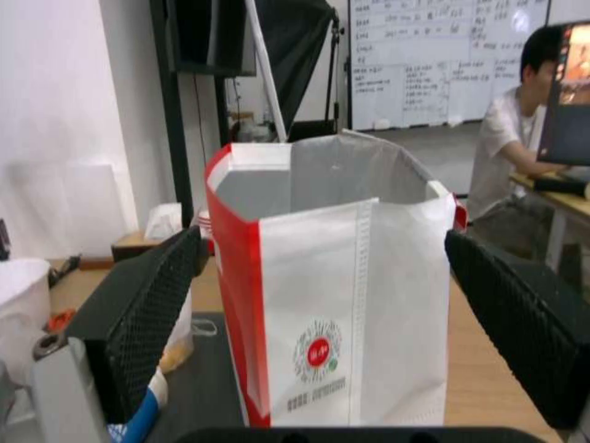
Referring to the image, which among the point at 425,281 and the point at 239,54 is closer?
the point at 425,281

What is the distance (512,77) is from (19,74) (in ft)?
9.657

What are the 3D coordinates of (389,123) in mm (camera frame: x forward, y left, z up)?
(2437, -774, 615)

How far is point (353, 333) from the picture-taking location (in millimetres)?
235

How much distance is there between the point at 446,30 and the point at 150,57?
2.202 meters

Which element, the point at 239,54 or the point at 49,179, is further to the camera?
the point at 239,54

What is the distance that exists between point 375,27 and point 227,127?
4.843ft

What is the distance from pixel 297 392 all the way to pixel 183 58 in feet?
2.805

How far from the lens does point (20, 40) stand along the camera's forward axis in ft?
2.443

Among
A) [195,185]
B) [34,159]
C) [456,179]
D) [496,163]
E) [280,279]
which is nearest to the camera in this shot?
[280,279]

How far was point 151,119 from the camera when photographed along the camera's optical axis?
911 mm

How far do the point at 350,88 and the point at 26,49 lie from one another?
6.684ft

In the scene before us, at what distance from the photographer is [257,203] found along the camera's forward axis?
1.462 ft

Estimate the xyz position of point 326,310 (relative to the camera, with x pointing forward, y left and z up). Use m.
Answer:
(0.222, -0.023, -0.049)

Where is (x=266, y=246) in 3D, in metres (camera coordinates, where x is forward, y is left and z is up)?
(0.195, 0.019, -0.011)

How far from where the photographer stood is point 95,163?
0.815 meters

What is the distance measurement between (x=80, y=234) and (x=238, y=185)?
679mm

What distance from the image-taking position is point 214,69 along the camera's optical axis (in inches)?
40.53

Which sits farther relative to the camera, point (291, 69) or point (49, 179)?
point (291, 69)

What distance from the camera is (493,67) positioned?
2.301 metres

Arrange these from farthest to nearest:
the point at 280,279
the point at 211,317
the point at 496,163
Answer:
the point at 496,163, the point at 211,317, the point at 280,279

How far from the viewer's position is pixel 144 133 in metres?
0.880

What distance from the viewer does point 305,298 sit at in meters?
0.214
